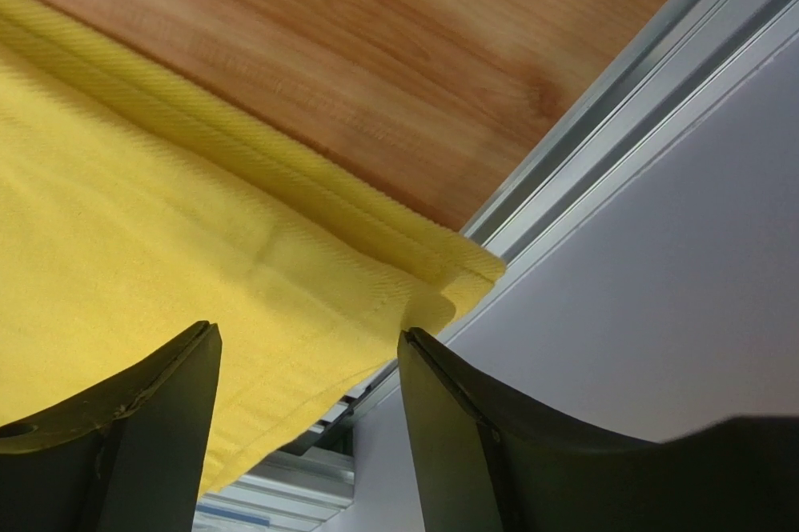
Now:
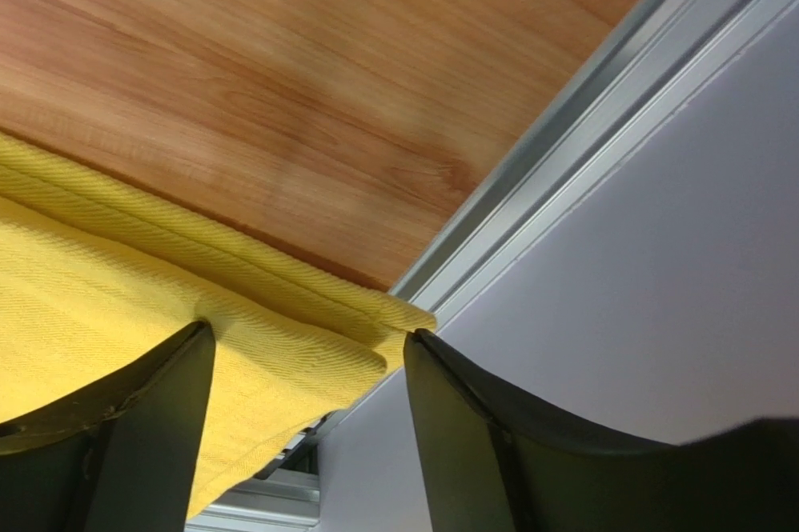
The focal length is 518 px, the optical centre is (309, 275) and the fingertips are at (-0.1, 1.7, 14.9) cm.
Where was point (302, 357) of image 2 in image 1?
[372, 292]
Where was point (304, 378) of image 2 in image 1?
[371, 318]
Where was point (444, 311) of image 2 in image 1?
[518, 263]
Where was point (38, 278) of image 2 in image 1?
[119, 195]
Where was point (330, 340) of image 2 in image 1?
[401, 277]
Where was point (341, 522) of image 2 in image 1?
[373, 507]
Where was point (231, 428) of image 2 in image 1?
[285, 377]
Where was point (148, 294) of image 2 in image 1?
[223, 218]
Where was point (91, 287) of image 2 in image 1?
[168, 208]
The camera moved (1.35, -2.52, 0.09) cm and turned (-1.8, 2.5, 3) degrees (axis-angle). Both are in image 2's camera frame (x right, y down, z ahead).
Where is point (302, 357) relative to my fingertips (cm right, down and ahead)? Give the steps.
Same point in image 1: (372, 292)
Lens distortion: small
With the camera's turn undone = (372, 292) rotated by (1.8, -2.5, -3) degrees = (350, 273)
Disparity in y = 273 - 357 = -84 px
Pixels from centre = 273 - 275 = -2 px
Depth = (focal length * move down - pixels from centre * move ahead) / disparity = (518 * (-2.52) - (-2) * 0.09) / (-84) = (-1305.36 - (-0.18)) / (-84) = -1305.18 / (-84) = 15.5 cm
Right of the camera = (x - centre x) * depth / focal length = (302 - 309) * 15.5 / 518 = -0.2 cm
Down from the camera = (y - centre y) * depth / focal length = (357 - 275) * 15.5 / 518 = 2.5 cm
From the fingertips = (right, down, depth) - fingertips = (-0.2, 2.5, 15.5) - (-0.1, 1.7, 14.9) = (-0.1, 0.8, 0.6) cm
Is that point where the fingertips would close? yes
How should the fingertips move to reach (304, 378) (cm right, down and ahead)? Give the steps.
Same point in image 1: (371, 318)
Lens distortion: small
With the camera's turn undone = (371, 318) rotated by (1.8, -2.5, -3) degrees = (350, 299)
Disparity in y = 299 - 378 = -79 px
Pixels from centre = 299 - 275 = 24 px
Depth = (focal length * move down - pixels from centre * move ahead) / disparity = (518 * (-2.52) - 24 * 0.09) / (-79) = (-1305.36 - 2.16) / (-79) = -1307.52 / (-79) = 16.6 cm
Right of the camera = (x - centre x) * depth / focal length = (304 - 309) * 16.6 / 518 = -0.2 cm
Down from the camera = (y - centre y) * depth / focal length = (378 - 275) * 16.6 / 518 = 3.3 cm
From the fingertips = (right, down, depth) - fingertips = (-0.2, 3.3, 16.6) - (-0.1, 1.7, 14.9) = (-0.1, 1.6, 1.7) cm
Is that point where the fingertips would close? no
